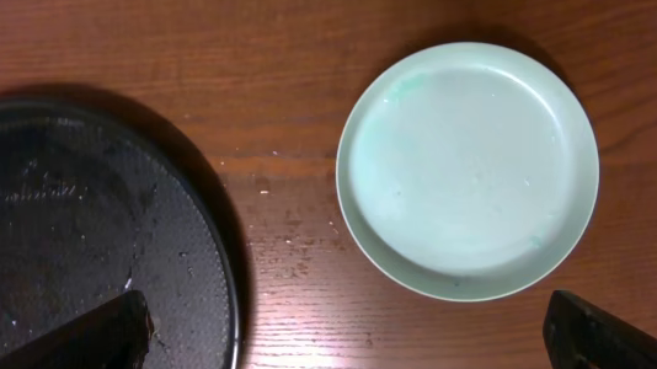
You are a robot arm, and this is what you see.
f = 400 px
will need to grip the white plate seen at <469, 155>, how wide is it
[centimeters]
Somewhere near 19.7 cm.
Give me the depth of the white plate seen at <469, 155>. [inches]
Approximately 12.4 in.
